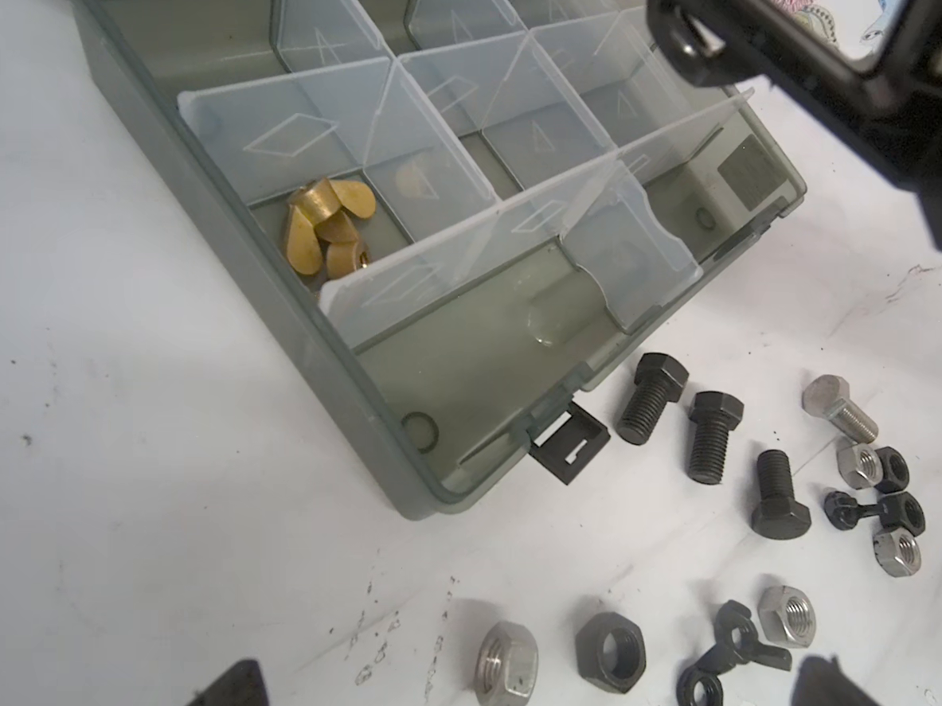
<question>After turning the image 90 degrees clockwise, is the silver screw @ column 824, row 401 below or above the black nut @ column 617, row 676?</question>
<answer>below</answer>
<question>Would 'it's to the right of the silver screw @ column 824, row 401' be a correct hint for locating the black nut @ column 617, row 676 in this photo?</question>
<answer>no</answer>
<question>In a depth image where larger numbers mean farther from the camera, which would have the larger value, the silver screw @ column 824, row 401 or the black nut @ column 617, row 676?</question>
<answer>the silver screw</answer>
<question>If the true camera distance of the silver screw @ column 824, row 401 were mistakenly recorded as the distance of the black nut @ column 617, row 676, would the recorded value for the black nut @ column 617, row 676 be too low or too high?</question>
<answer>too high</answer>
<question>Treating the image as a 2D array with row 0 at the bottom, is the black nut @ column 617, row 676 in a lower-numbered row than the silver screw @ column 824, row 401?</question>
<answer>yes</answer>
